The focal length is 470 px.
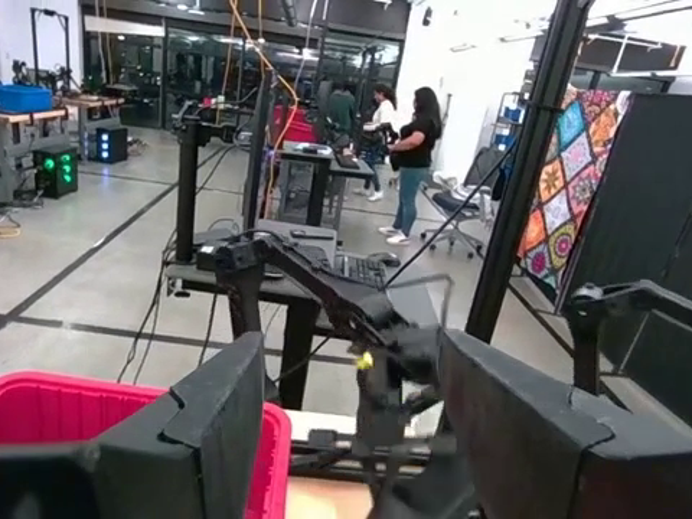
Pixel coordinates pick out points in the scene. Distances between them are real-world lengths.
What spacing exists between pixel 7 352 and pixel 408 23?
16.669ft

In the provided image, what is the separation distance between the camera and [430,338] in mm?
580

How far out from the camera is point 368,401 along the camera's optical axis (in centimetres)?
59.3

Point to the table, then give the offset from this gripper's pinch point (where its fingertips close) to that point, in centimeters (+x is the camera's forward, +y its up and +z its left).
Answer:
(332, 163), offset (355.3, 76.7, 11.6)

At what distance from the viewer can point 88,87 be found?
5.313m

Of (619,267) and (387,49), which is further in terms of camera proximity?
(387,49)

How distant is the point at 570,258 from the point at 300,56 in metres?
3.540

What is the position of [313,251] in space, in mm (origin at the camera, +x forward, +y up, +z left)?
(1468, 24, 105)

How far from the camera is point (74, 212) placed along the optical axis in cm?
413.2

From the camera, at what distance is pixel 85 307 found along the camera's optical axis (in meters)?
2.752

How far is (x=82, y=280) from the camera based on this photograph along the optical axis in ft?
10.048

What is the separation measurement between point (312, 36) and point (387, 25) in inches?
34.16

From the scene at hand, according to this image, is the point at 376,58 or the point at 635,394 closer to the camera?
the point at 635,394

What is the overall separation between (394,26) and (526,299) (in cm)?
340.8

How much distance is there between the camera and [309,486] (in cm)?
82.1

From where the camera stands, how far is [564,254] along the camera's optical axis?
12.265 ft

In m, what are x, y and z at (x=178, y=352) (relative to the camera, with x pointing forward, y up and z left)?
(2.536, -0.521, 0.941)
